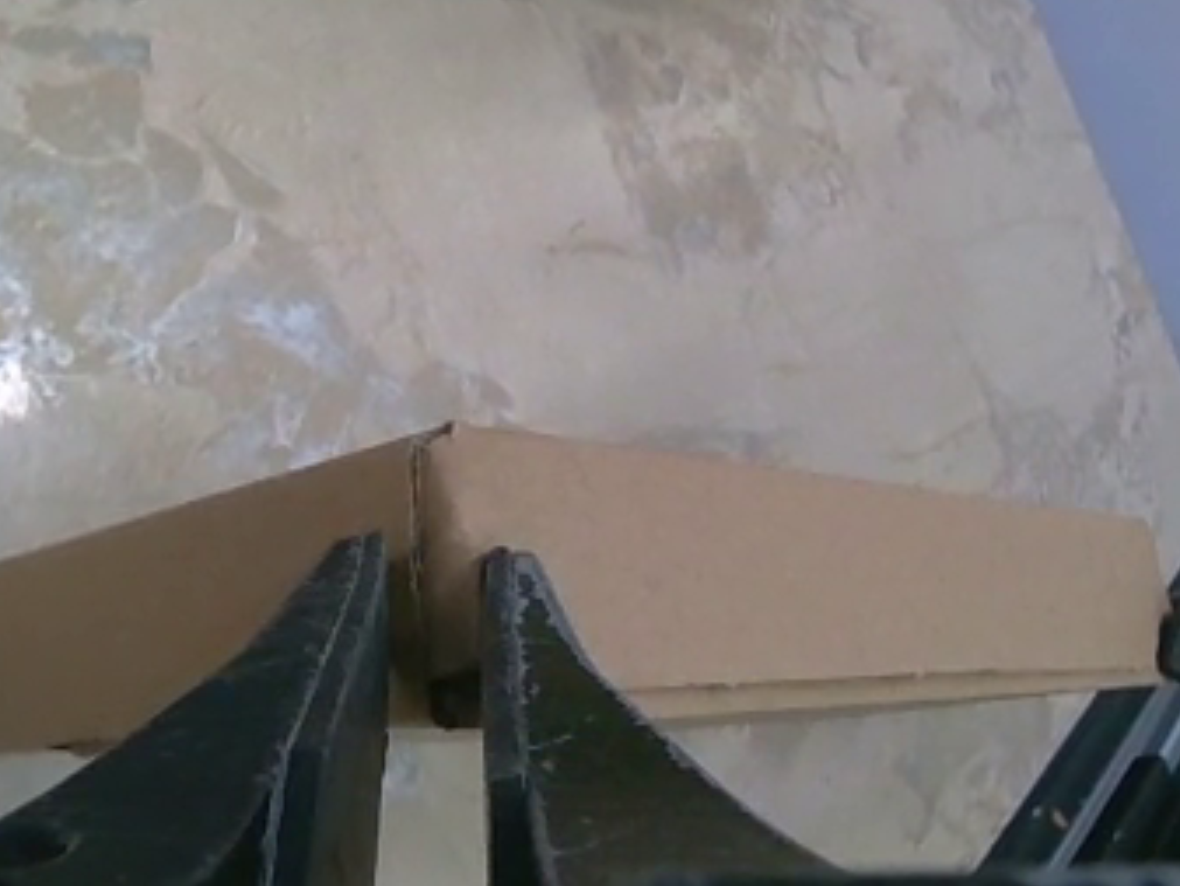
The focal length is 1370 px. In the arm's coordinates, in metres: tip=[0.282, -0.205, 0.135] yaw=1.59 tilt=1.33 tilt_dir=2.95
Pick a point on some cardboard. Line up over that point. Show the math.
Cardboard: at (733, 586)
Spot straight below the gripper: (433, 576)
Gap right in the picture ≈ 0.047 m
Gap up in the picture ≈ 0.006 m
Picture right, in the arm's axes = (cos(yaw), sin(yaw)) = (cos(1.59), sin(1.59)) = (-0.019, 1.000)
Picture up, in the arm's axes = (-sin(yaw), cos(yaw)) = (-1.000, -0.019)
Move = gap right × picture right + gap up × picture up = 0.047 × (-0.019, 1.000) + 0.006 × (-1.000, -0.019) = (-0.007, 0.047) m
Target = tip + move = (0.282, -0.205) + (-0.007, 0.047) = (0.275, -0.158) m
Length of the move = √((-0.007)² + 0.047²) = 0.048 m
Lined up before the move (within 0.02 m)? 0.048 ≥ 0.02, so no
